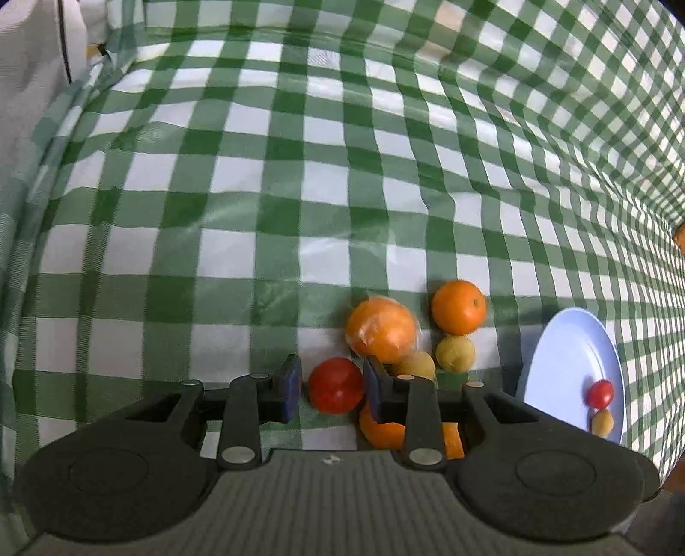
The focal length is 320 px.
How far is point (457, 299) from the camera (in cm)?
19.5
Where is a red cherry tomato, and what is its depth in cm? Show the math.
Location: (336, 385)
Edges: (335, 356), (335, 415)
Size in the image = 415 - 356 = 59 px
Actual size ≈ 3.0 cm
Distance from the camera = focal length * actual size / size in the image = 320 * 3.0 / 59 = 16.3 cm
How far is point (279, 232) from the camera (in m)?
0.191
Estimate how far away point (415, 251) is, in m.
0.221
